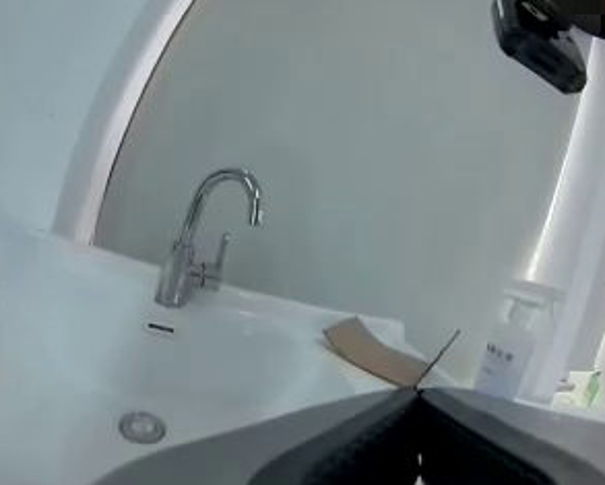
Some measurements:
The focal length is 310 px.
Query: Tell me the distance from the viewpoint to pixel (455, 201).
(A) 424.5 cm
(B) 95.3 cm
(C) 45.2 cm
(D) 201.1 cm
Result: (B)
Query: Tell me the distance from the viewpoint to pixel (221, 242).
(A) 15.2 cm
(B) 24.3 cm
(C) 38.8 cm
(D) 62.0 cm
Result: (D)
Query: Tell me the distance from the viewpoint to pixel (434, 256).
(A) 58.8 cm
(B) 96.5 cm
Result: (B)
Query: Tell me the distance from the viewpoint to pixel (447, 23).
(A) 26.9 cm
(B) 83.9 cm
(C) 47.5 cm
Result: (B)
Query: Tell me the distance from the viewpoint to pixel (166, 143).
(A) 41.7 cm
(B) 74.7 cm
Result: (B)
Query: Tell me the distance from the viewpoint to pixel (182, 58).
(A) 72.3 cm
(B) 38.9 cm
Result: (A)
